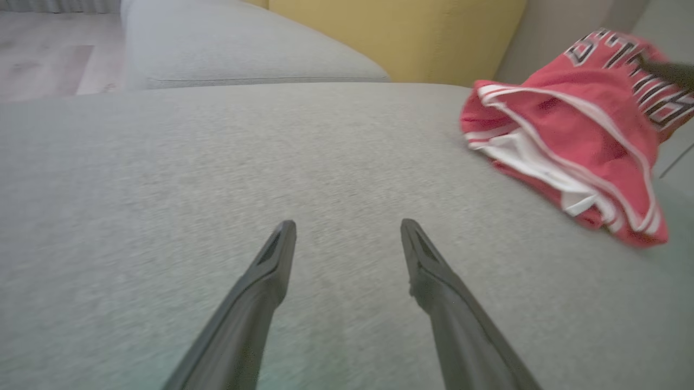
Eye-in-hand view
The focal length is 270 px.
**Question:** Would you say point (121,298) is behind point (532,193), depth-wise, from the camera's view?
A) Yes
B) No
**Answer:** B

**Question:** For my depth test, please say which of point (541,189) and point (376,270) is the farther object.
A) point (541,189)
B) point (376,270)
**Answer:** A

**Question:** What depth would a depth sensor at the camera report for point (552,131)?
A) 71.4 centimetres
B) 39.4 centimetres
C) 21.7 centimetres
D) 129.3 centimetres
**Answer:** C

**Question:** Find the depth of point (322,337).
A) 17.0 centimetres
B) 26.3 centimetres
C) 11.0 centimetres
**Answer:** C

**Question:** Depth to point (228,263), please.
A) 8.3 centimetres
B) 12.4 centimetres
**Answer:** B

**Question:** Distance, point (552,131) to point (376,270)?
A) 14.0 centimetres
B) 20.2 centimetres
**Answer:** B

